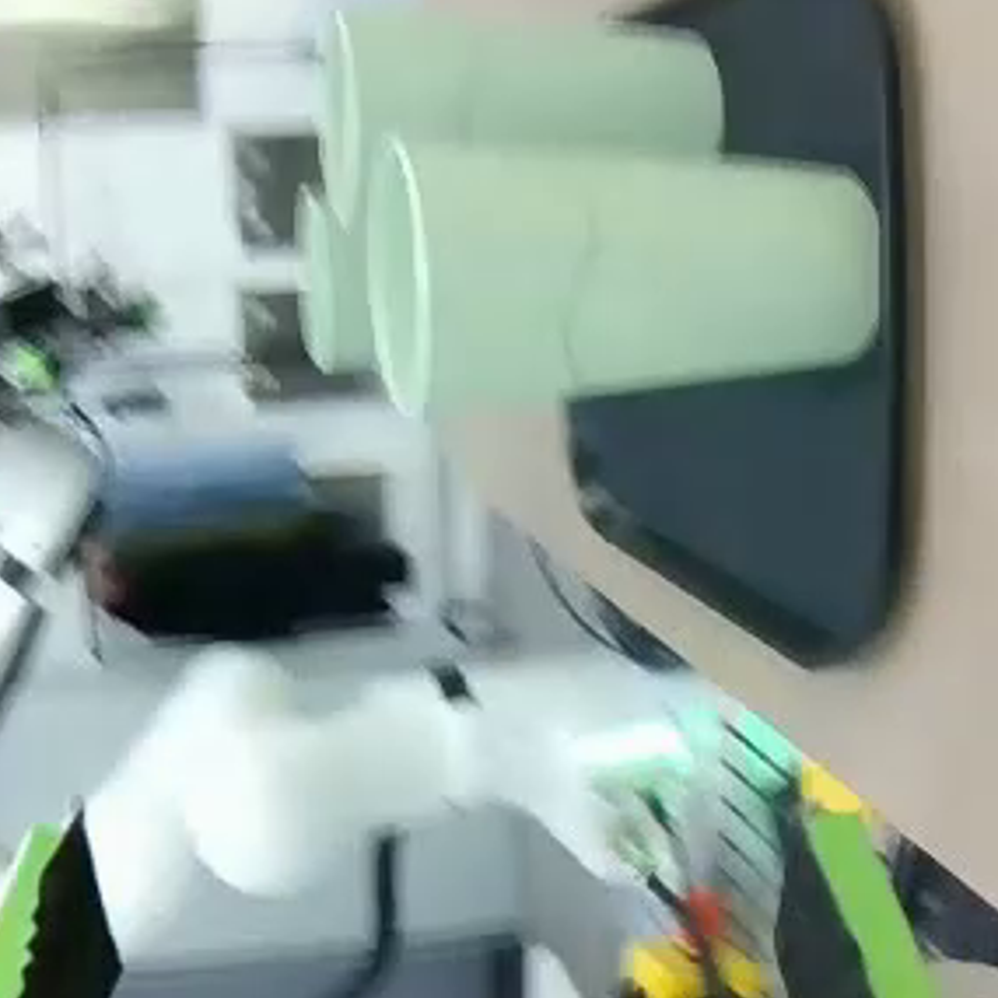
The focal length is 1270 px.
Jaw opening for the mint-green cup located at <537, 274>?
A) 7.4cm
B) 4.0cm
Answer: A
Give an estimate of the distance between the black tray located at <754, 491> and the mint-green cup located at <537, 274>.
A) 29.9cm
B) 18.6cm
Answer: B
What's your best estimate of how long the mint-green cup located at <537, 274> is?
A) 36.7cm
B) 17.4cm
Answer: B
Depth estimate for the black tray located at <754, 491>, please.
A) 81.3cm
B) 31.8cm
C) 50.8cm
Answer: C
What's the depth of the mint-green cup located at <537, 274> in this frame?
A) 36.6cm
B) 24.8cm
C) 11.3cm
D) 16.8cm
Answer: A
